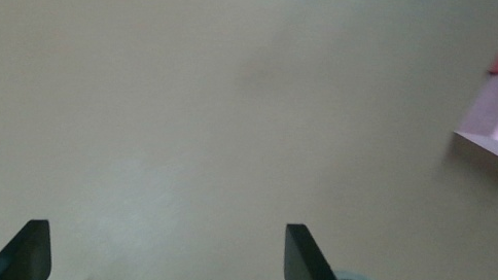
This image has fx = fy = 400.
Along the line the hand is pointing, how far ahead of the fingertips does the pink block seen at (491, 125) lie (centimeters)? 17 cm
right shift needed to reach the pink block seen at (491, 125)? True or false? true
